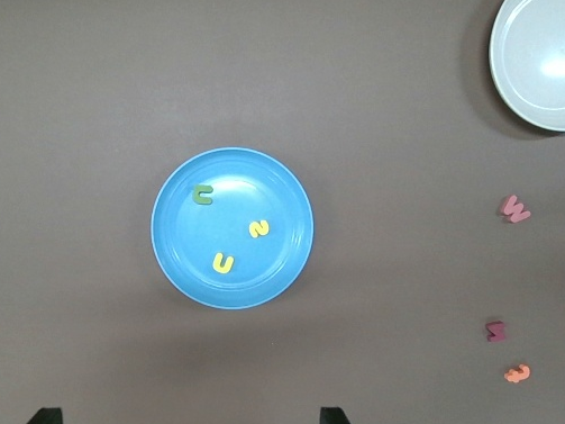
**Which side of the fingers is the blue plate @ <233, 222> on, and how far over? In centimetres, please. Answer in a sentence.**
The lateral move that lines the hand up with the blue plate @ <233, 222> is 2.6 cm right.

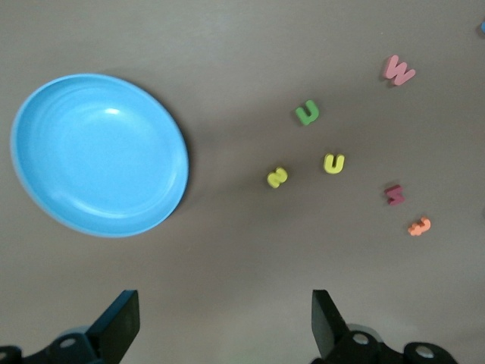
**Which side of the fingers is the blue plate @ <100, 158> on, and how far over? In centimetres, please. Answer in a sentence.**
The lateral move that lines the hand up with the blue plate @ <100, 158> is 16.7 cm left.

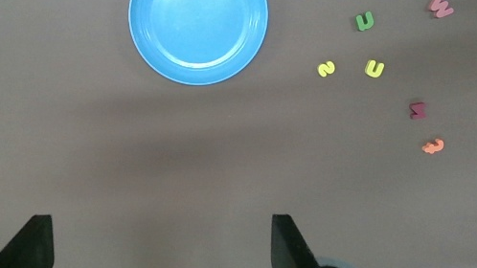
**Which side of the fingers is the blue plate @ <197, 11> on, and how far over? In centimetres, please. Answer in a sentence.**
The lateral move that lines the hand up with the blue plate @ <197, 11> is 2.6 cm right.

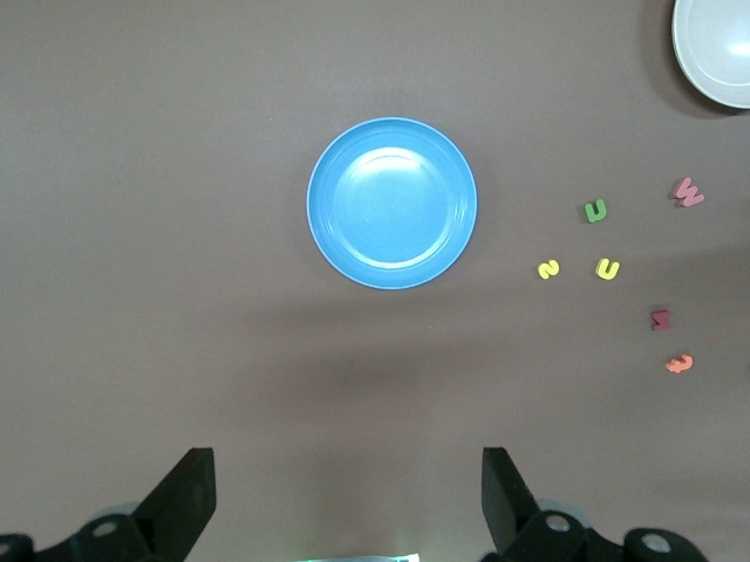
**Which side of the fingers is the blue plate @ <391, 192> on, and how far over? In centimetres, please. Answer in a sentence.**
The lateral move that lines the hand up with the blue plate @ <391, 192> is 2.5 cm right.

